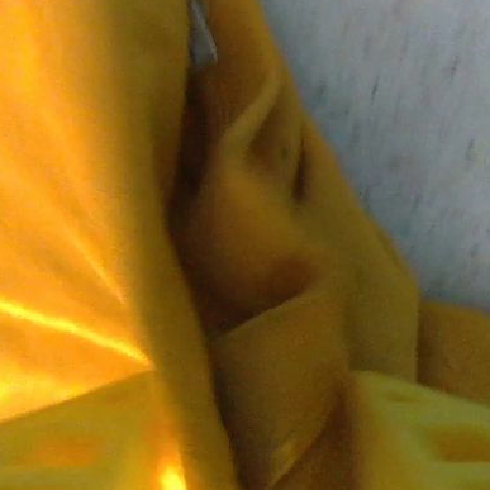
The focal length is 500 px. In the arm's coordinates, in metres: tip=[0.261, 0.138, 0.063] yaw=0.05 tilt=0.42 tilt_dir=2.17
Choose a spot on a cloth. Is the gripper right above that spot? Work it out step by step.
Cloth: pixel (77, 213)
Spot straight below the gripper: (274, 360)
Offset right in the picture ≈ -0.061 m
Offset up in the picture ≈ 0.029 m
Picture right, in the arm's axes = (cos(yaw), sin(yaw)) = (cos(0.05), sin(0.05)) = (0.999, 0.050)
Picture up, in the arm's axes = (-sin(yaw), cos(yaw)) = (-0.050, 0.999)
Move = offset right × picture right + offset up × picture up = -0.061 × (0.999, 0.050) + 0.029 × (-0.050, 0.999) = (-0.062, 0.026) m
Goal = tip + move = (0.261, 0.138) + (-0.062, 0.026) = (0.199, 0.164) m
Length of the move = √((-0.062)² + 0.026²) = 0.067 m
Lined up (within 0.02 m)? 0.067 ≥ 0.02, so no
